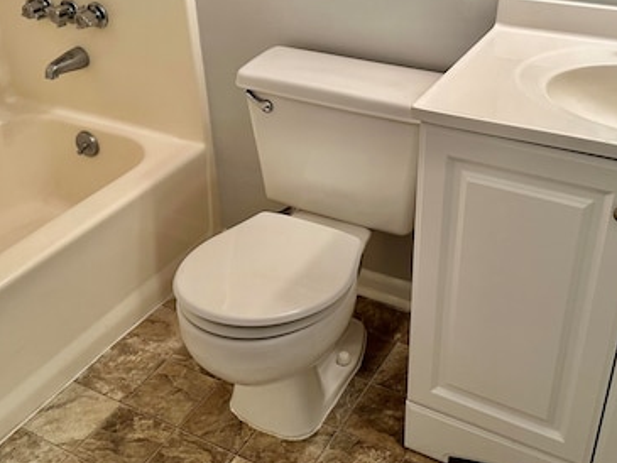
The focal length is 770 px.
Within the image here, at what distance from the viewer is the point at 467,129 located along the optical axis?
125 cm

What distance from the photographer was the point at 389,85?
65.7 inches

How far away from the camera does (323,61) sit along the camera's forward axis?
179 cm

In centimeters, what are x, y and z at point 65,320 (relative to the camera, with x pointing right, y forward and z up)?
(-59, 189, -21)

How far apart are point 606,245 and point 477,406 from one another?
1.62 ft

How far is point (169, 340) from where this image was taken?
209 centimetres

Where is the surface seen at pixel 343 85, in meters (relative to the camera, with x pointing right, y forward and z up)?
(0.08, 1.68, 0.32)

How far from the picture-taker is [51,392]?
1.92 metres

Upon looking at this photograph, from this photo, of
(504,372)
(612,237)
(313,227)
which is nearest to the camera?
(612,237)

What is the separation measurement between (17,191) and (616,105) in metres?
1.76

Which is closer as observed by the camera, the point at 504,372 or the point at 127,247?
the point at 504,372

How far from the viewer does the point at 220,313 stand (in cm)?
152

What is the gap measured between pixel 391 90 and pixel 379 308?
738 mm

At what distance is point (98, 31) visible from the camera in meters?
2.15

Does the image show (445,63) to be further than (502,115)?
Yes

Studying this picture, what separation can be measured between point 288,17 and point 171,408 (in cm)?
99

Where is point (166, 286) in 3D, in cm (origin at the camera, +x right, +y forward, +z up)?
(-41, 223, -16)

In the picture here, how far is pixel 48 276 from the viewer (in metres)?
1.78

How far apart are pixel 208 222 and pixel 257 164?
0.86ft

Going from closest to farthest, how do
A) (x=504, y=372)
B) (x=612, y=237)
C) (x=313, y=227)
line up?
(x=612, y=237) < (x=504, y=372) < (x=313, y=227)

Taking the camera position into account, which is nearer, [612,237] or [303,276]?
[612,237]

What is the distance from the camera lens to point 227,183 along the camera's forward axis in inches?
89.6

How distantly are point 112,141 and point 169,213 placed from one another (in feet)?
1.01
